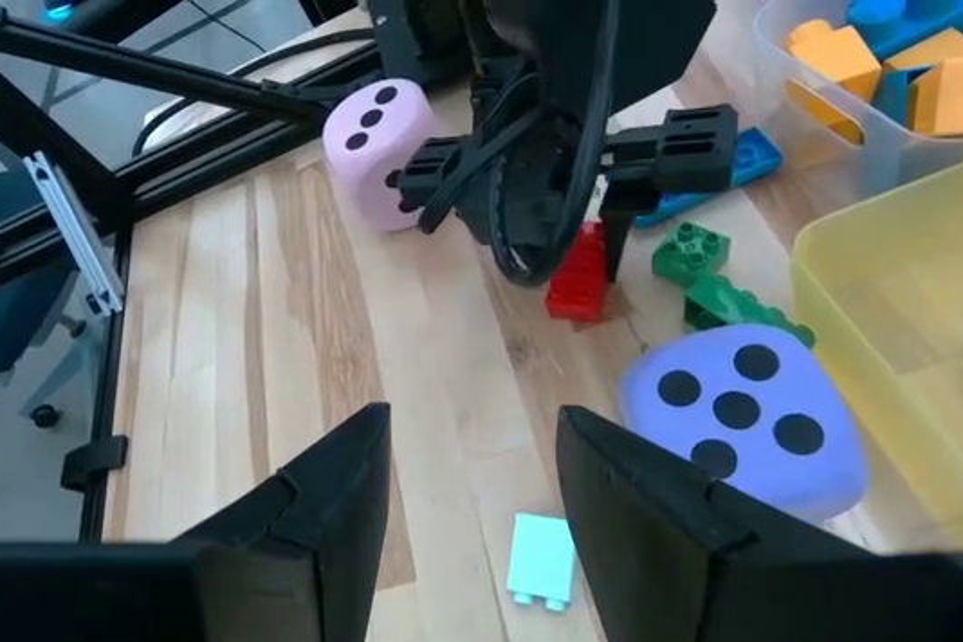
* **the pink die near column 381, row 123 along-axis offset from the gripper tips:** 13.0 in
* **forward TCP travel left to the green block near column 691, row 255:** 9.4 in
* **gripper tip distance to the blue block near column 758, row 155:** 13.8 in
* **the pink die near column 381, row 123 sideways distance from gripper:** left 1.6 in
* **Gripper-view vertical move to the pink die near column 381, row 123:** up
* **the green block near column 691, row 255 sideways correction:** right 5.7 in
